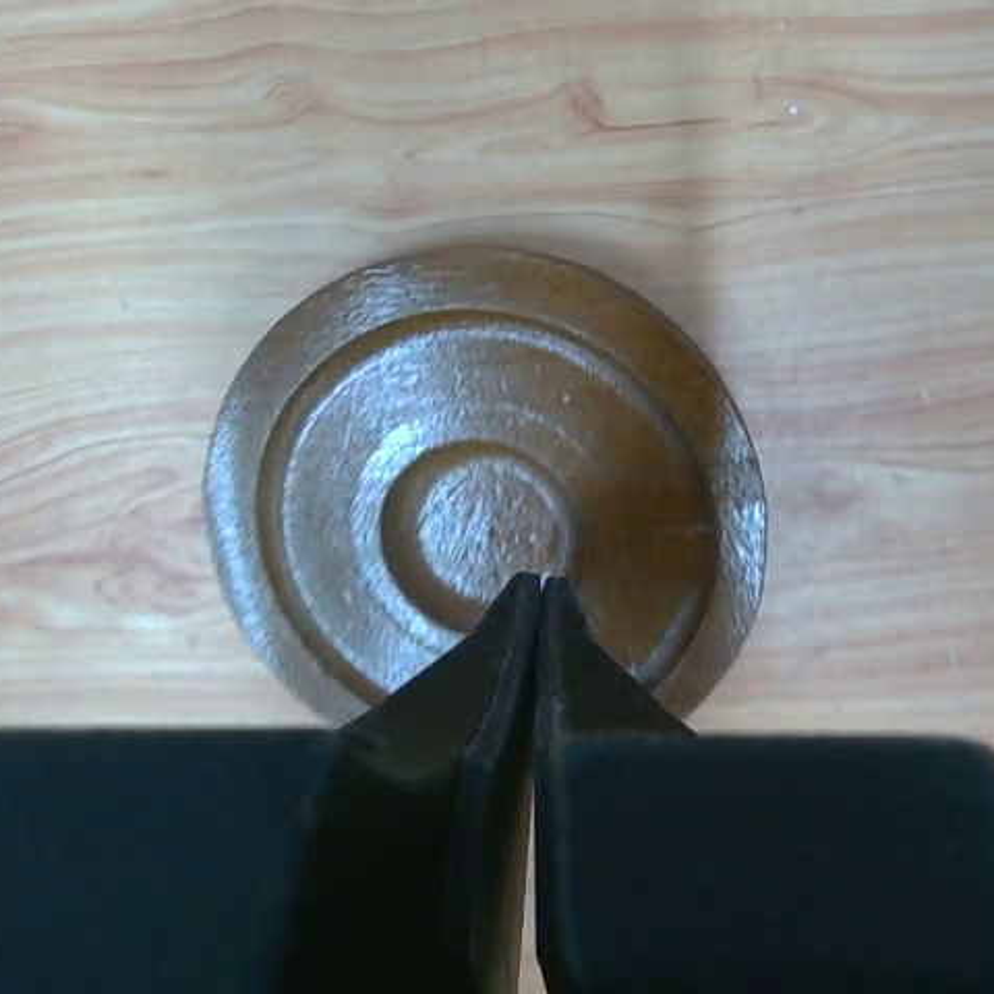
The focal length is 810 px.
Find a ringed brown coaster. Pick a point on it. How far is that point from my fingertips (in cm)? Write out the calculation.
Where the fingertips would meet: at (541, 598), depth ≈ 14.9 cm
Ringed brown coaster: at (460, 419), depth ≈ 15.0 cm
Forward = object depth - fingertip depth = 15.0 - 14.9 = 0.1 cm
Right of the fingertips ≈ -1.5 cm
Down from the fingertips ≈ -3.3 cm
Distance = sqrt(forward^2 + right^2 + down^2) = sqrt(0.1^2 + (-1.5)^2 + (-3.3)^2) = 3.6 cm
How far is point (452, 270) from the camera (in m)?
0.143
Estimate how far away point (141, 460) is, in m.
0.168
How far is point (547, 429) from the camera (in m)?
0.149
